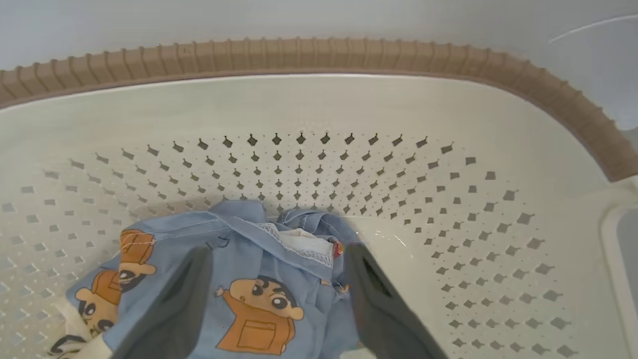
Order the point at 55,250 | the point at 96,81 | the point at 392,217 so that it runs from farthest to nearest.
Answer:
the point at 392,217
the point at 55,250
the point at 96,81

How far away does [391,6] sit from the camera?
0.486 ft

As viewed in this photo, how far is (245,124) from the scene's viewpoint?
152mm

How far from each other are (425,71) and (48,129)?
0.503 feet

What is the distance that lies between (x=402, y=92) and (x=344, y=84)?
0.03 m

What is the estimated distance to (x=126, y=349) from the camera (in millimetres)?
61

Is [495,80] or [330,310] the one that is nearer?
[495,80]

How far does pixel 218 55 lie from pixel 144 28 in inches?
1.86

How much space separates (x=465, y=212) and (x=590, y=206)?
6.4cm

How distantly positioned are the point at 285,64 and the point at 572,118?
0.11 metres

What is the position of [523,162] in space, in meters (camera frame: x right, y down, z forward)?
(0.089, -0.007, 0.153)

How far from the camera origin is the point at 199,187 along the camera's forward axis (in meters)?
0.20

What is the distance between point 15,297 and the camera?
148 mm

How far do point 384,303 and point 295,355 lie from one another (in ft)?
0.40

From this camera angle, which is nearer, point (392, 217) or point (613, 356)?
point (613, 356)

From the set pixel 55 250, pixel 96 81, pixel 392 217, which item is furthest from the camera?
pixel 392 217

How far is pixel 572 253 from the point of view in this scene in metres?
0.14

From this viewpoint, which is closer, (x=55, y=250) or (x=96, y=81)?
(x=96, y=81)

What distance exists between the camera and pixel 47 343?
0.543 feet

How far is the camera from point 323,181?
0.21 metres

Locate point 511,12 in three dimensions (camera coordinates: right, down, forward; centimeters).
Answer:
(8.6, -7.5, 15.8)

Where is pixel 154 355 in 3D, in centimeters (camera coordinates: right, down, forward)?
(-3.3, 3.6, 6.3)

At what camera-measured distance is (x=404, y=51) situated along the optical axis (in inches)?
5.09
